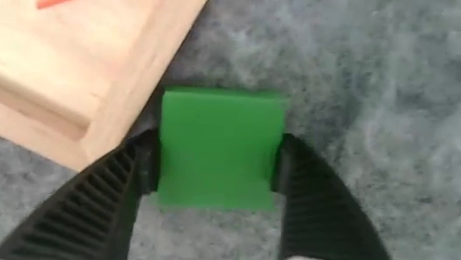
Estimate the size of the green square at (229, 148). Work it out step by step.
Real size ~ 3.5 cm
Opposite edges: (160, 145), (278, 151)
Size in the image = sqrt((278 - 160)**2 + (151 - 145)**2) = 118 px
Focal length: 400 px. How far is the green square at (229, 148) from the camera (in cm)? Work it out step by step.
Distance from the camera = focal length * real size / size in the image = 400 * 3.5 / 118 = 11.9 cm
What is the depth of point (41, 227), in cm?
8.7
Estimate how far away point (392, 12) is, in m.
0.119
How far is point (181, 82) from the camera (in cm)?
12.5
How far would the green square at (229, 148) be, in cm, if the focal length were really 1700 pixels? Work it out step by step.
Distance from the camera = focal length * real size / size in the image = 1700 * 3.5 / 118 = 50.4 cm
